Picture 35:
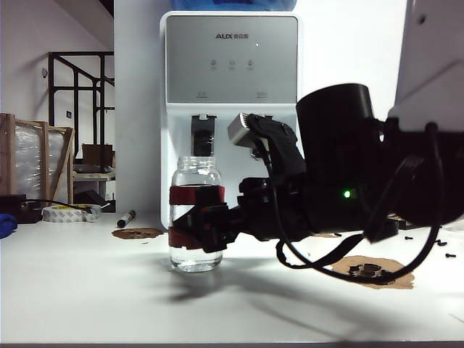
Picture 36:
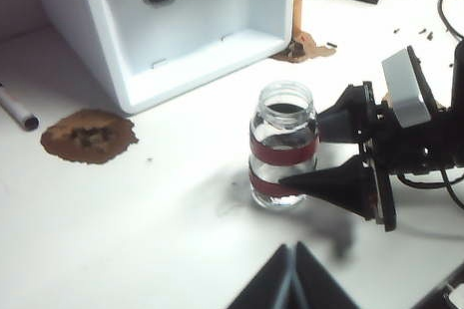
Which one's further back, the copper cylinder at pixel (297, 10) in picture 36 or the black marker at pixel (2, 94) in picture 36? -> The copper cylinder is more distant.
